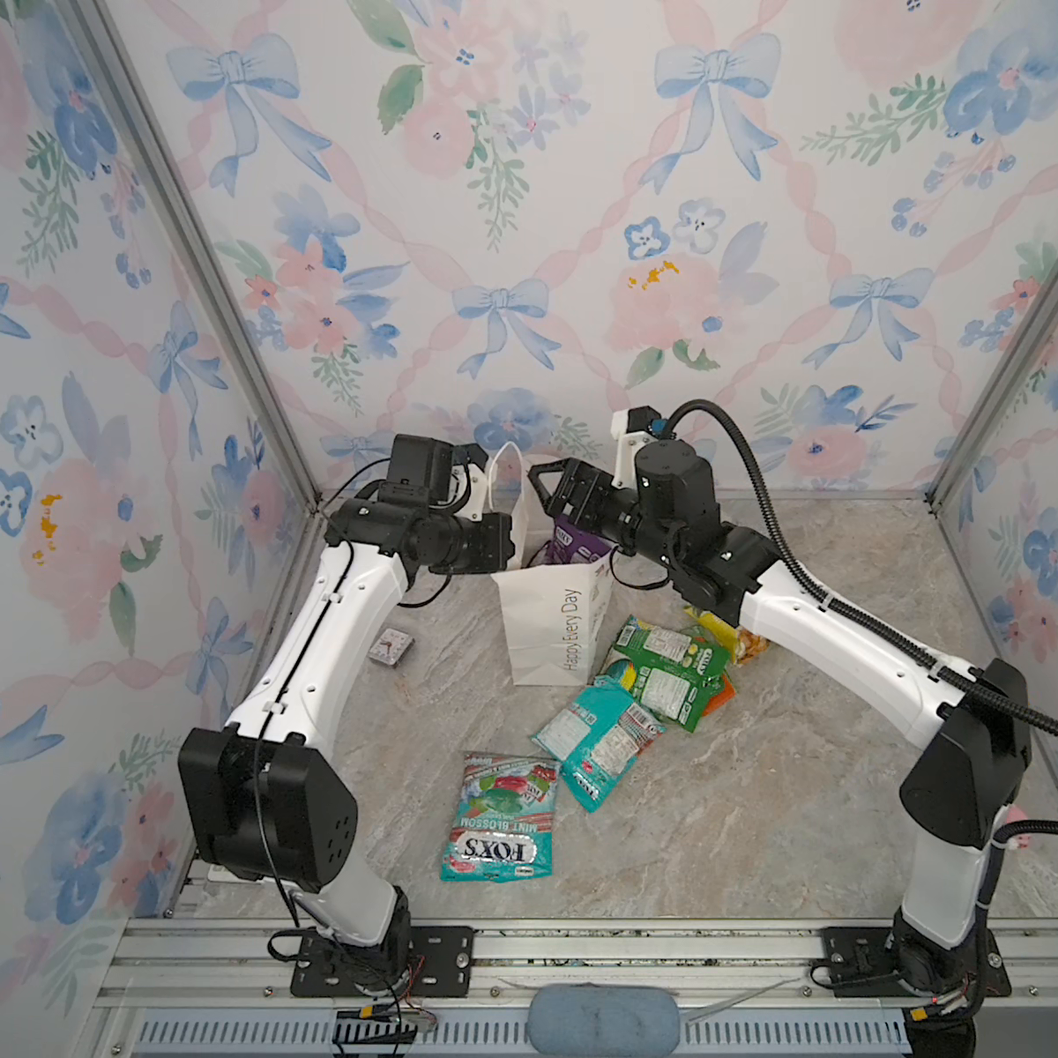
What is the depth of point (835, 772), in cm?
90.3
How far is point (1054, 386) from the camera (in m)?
0.973
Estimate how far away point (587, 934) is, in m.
0.785
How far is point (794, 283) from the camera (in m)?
0.962
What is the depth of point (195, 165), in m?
0.829
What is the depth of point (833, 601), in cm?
54.5
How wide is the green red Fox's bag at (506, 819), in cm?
13.4
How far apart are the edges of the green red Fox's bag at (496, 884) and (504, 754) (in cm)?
15.6
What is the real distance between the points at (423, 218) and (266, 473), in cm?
51.6
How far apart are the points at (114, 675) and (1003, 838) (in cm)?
90.4
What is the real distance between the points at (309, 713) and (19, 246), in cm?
55.9
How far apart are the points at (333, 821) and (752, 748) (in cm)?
62.0
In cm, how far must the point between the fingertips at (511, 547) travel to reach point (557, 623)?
11.4
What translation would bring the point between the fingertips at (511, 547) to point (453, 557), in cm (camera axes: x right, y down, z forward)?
-4.6, 1.3, -13.6
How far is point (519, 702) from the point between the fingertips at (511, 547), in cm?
26.1
